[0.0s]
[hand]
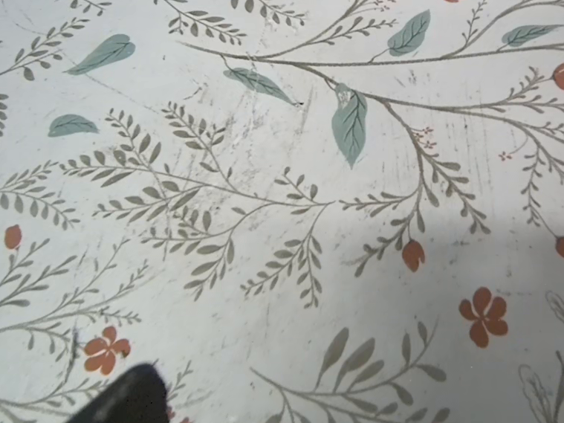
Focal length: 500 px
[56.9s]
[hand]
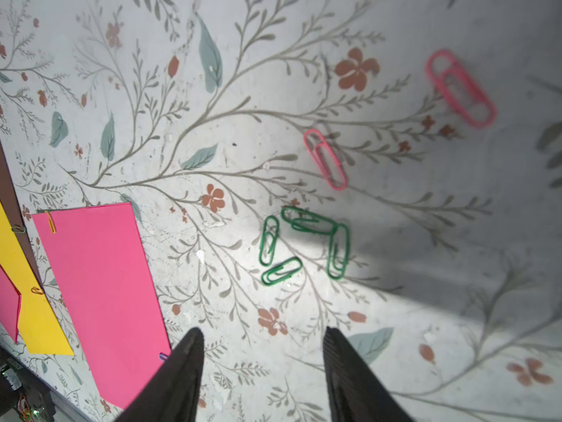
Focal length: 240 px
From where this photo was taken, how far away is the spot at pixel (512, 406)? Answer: around 4.1 inches
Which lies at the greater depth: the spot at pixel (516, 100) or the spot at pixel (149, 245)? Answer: the spot at pixel (149, 245)
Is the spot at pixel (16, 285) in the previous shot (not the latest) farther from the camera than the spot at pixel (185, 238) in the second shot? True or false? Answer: true
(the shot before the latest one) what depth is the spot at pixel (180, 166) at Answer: around 8.7 inches
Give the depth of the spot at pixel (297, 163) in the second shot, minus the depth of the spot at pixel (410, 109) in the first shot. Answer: -3.7 inches
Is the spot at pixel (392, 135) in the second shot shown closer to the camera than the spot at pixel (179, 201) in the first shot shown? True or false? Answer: true
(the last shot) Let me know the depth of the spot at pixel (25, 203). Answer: around 8.7 inches
